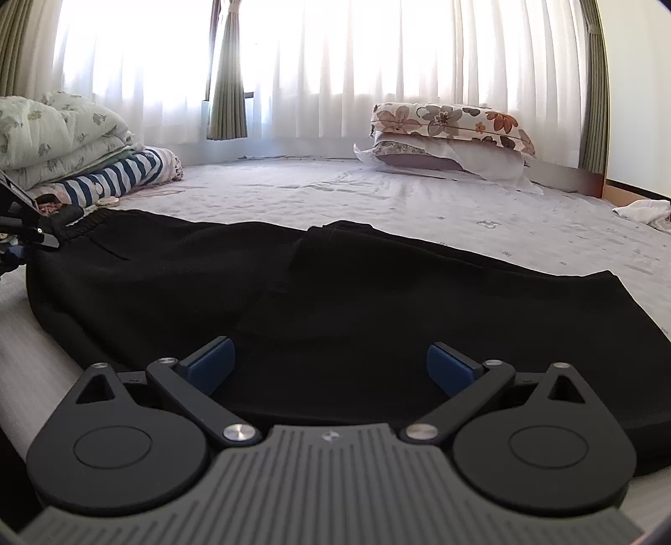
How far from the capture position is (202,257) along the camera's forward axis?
245mm

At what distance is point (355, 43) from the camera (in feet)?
4.622

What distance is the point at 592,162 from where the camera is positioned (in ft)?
4.067

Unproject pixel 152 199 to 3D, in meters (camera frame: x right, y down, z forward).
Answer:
(-0.411, -0.149, 0.614)

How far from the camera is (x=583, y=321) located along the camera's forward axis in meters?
0.181

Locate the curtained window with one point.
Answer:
(336,63)

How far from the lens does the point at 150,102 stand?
3.779 ft

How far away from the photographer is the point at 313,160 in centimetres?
160.9

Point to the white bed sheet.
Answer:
(420, 197)

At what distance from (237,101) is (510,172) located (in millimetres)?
1479

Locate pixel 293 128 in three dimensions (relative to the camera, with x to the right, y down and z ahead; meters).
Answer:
(-0.230, -0.786, 1.674)

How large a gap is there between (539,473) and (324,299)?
17.8 centimetres

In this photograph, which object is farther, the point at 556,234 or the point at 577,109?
the point at 577,109

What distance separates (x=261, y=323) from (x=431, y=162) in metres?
1.150

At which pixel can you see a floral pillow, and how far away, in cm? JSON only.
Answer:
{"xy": [453, 122], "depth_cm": 108.3}

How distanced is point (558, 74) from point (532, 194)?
1.007 m

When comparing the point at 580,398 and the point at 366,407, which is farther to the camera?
the point at 366,407

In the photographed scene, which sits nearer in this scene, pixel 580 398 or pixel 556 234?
pixel 580 398

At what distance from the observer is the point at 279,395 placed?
0.417 feet

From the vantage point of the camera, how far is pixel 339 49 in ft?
4.722
